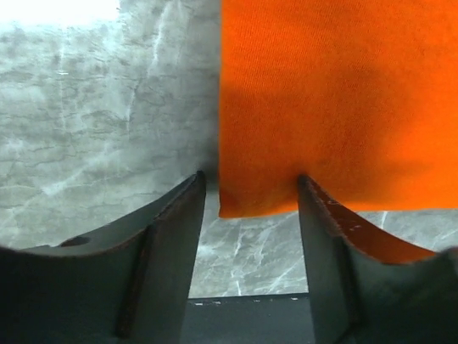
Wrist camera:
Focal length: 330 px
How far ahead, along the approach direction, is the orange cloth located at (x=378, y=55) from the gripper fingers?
0.019 meters

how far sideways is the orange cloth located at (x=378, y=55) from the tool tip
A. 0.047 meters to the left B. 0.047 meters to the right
B

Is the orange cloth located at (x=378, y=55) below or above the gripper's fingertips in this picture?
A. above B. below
A

